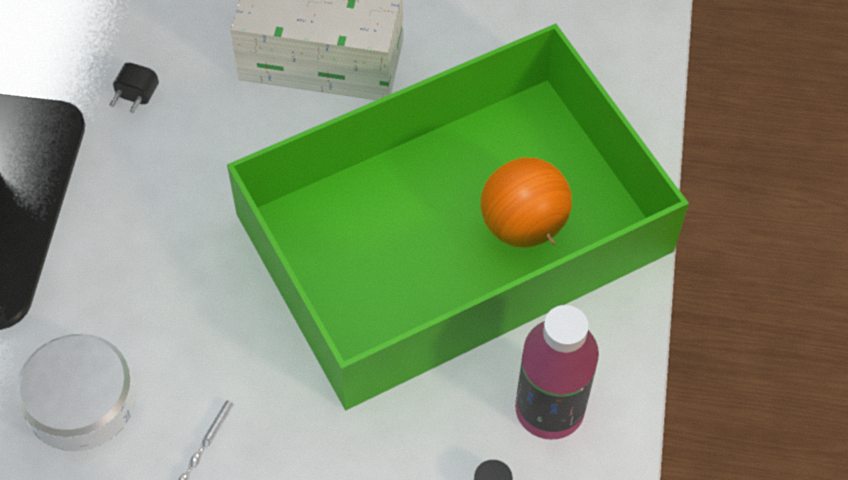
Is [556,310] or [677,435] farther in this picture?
[677,435]

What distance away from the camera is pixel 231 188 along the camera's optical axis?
3.922 feet

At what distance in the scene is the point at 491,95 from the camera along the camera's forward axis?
4.174 ft

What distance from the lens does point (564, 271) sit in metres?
1.137

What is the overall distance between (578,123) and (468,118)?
3.71 inches

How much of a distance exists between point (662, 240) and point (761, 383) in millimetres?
822

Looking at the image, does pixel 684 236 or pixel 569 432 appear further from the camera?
pixel 684 236

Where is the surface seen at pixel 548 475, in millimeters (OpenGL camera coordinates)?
(93, -176, -1116)

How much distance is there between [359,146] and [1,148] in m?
0.301

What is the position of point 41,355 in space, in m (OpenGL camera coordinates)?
(-0.289, -0.087, -1.124)

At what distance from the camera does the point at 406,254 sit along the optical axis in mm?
1209

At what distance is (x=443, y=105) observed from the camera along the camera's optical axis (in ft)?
4.091

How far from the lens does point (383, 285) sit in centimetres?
119.4

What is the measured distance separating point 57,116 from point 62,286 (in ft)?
0.528

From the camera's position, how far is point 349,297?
1188 mm

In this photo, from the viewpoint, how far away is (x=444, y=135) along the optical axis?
1268 millimetres

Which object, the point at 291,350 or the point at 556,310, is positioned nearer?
the point at 556,310
